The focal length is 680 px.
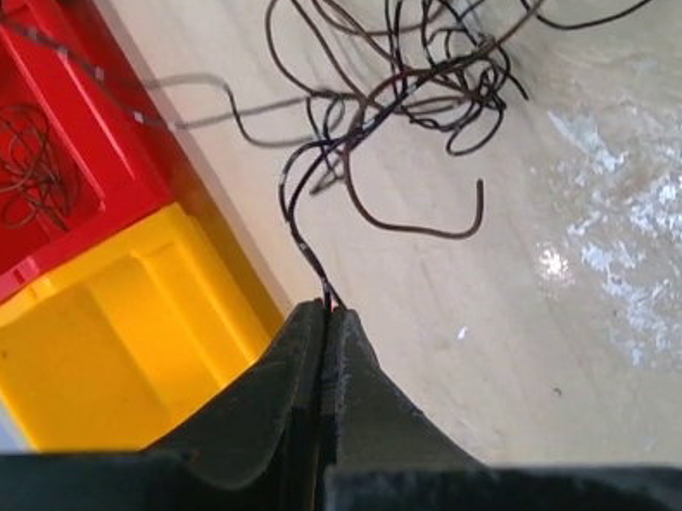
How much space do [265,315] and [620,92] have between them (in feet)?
0.65

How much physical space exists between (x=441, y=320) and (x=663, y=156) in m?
0.12

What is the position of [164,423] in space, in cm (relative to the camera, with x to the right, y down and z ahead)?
(-11.4, 10.9, 45.0)

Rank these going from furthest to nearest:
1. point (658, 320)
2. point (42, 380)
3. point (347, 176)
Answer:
point (42, 380) → point (347, 176) → point (658, 320)

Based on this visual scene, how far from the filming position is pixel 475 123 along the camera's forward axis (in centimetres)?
23.4

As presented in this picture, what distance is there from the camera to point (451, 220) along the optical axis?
0.26 metres

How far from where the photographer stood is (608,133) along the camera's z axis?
209 millimetres

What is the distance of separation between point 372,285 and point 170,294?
0.305ft

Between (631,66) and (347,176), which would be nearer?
(631,66)

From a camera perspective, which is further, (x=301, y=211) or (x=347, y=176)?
(x=301, y=211)

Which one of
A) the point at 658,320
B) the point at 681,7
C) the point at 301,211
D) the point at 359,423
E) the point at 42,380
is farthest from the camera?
the point at 42,380

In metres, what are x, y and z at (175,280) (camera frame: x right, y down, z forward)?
(-0.076, 0.011, 0.312)

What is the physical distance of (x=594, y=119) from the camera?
20.9cm

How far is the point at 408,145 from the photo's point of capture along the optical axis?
0.834 feet

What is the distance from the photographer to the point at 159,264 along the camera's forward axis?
31.0 centimetres

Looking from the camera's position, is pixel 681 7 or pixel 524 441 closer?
pixel 681 7

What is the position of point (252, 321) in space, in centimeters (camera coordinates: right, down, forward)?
(-4.2, 3.1, 32.5)

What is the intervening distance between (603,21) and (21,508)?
0.667 ft

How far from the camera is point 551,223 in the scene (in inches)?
9.28

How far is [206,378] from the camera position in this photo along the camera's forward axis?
41.0cm

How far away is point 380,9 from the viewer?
23.4 centimetres

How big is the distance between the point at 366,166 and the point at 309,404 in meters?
0.19

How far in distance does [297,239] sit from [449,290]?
0.250 ft
